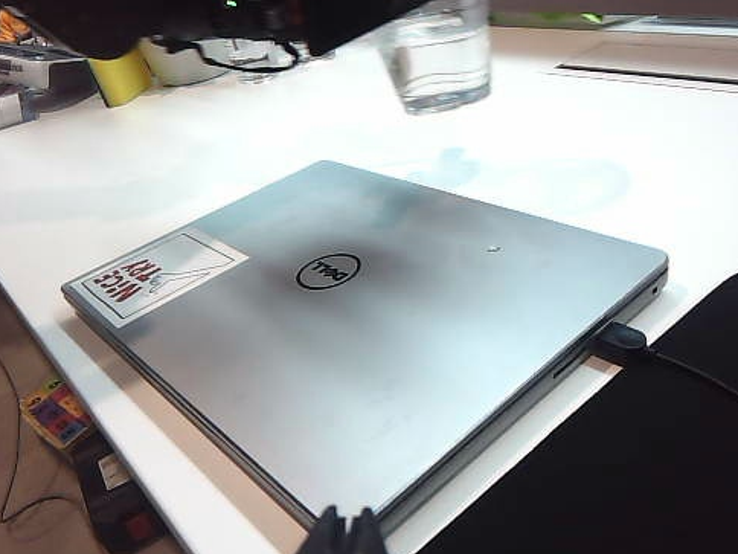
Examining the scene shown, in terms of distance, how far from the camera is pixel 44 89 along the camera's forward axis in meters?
1.093

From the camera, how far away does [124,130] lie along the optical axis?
0.885m

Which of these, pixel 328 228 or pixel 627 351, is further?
pixel 328 228

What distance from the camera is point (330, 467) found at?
0.284 meters

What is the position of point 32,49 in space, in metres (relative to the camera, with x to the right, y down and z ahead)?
(-0.515, -0.350, 1.103)

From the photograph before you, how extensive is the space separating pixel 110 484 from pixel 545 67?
3.543 ft

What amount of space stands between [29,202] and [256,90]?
12.72 inches

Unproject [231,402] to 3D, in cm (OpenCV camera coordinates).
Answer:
(-6.5, 5.9, 33.6)

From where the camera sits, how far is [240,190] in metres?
0.630

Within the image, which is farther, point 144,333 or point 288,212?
point 288,212

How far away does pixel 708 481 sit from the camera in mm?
251

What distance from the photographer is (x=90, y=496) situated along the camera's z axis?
4.317 feet

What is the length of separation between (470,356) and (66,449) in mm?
1351

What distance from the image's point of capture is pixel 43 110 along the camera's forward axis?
1071 mm

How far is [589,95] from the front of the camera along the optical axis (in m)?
0.644

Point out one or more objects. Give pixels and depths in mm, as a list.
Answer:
- silver Dell laptop (377,345): 345 mm
- cup (429,8): 423 mm

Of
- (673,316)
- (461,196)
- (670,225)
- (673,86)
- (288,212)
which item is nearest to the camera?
(673,316)

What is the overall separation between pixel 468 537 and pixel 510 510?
0.063 feet
